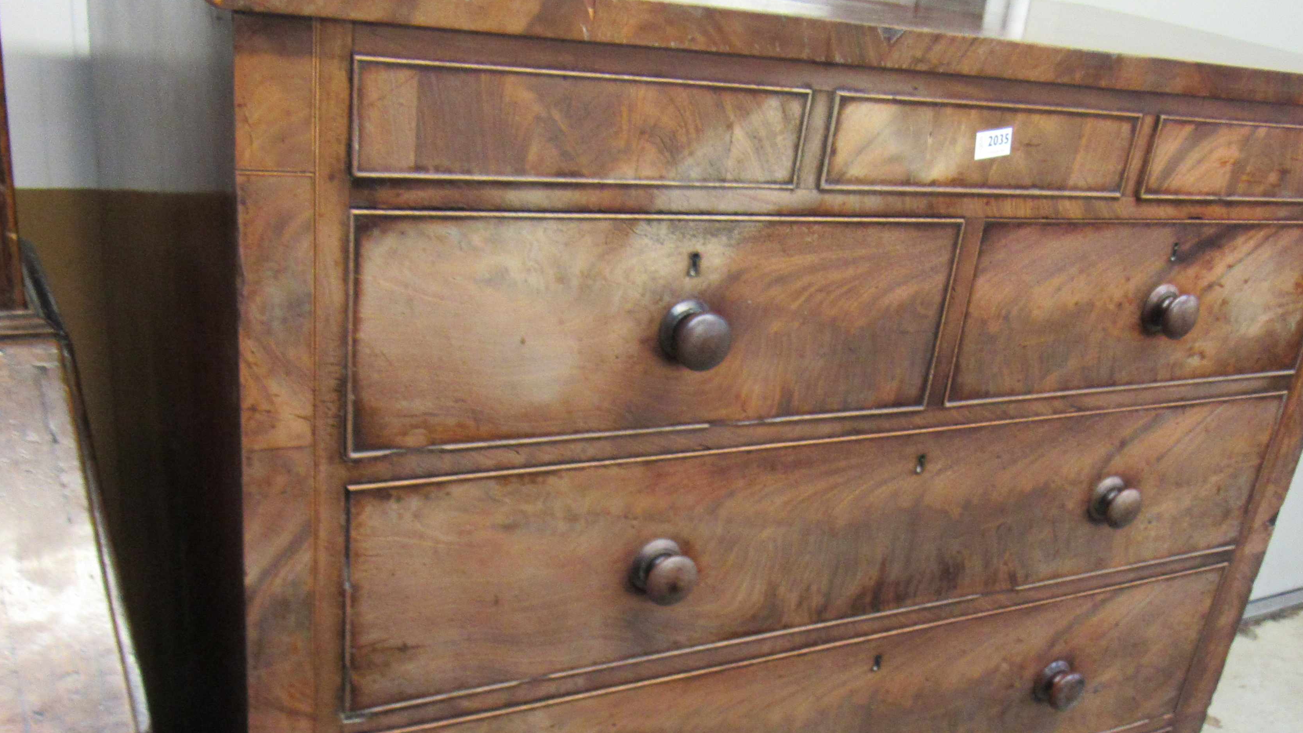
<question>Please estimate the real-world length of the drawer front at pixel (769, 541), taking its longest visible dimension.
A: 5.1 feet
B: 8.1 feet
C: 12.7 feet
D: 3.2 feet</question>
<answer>D: 3.2 feet</answer>
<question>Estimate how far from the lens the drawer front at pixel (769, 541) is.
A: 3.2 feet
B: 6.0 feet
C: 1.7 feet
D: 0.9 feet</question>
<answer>B: 6.0 feet</answer>
